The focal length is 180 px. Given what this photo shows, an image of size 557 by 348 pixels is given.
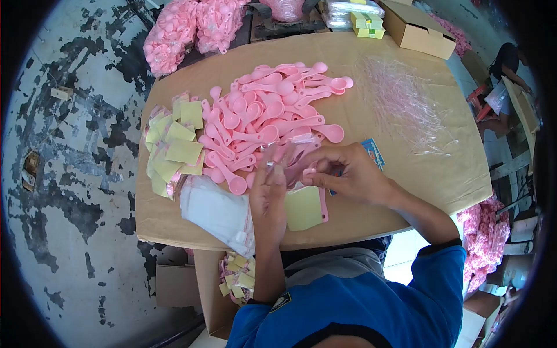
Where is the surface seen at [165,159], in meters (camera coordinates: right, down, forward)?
(-0.256, -0.027, 0.359)

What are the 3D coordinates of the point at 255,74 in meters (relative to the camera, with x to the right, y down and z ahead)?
(-0.047, -0.240, 0.394)

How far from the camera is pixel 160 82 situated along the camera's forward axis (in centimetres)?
53.7

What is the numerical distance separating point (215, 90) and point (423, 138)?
0.530 m

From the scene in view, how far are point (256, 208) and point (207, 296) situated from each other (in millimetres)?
811

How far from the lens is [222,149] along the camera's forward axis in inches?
14.66

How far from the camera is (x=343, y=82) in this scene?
1.139ft

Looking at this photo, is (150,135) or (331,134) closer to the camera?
(331,134)

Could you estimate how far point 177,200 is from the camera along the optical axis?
0.389 metres

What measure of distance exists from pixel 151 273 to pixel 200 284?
1.478 feet

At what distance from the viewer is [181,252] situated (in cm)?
110.0

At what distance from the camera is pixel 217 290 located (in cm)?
81.3

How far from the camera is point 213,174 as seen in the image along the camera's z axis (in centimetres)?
37.4

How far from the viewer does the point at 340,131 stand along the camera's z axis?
0.336 metres

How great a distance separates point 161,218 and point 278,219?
13.84 inches

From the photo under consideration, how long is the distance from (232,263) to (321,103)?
95.6cm

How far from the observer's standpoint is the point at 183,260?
1.110m

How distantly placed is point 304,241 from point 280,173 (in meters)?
0.164

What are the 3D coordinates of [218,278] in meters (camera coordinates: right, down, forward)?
(-0.325, 0.621, 0.857)
